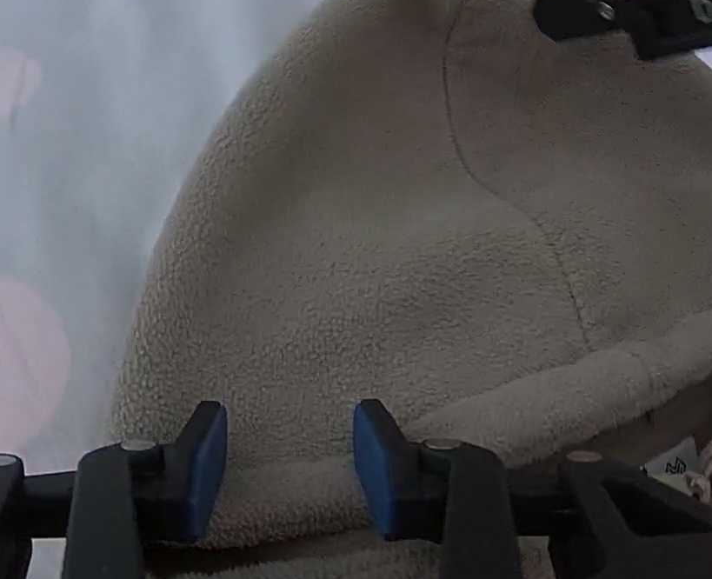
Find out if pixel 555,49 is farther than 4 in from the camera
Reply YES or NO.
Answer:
YES
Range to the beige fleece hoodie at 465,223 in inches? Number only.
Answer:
7.6
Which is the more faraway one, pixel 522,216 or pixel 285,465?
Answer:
pixel 522,216
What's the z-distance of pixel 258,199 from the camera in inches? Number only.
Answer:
7.0
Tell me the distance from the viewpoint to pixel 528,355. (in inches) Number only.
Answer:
7.0
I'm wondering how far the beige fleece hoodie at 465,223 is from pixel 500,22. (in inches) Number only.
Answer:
3.1
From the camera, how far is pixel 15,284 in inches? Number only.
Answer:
7.6
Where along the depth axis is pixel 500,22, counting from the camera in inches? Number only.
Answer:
8.3
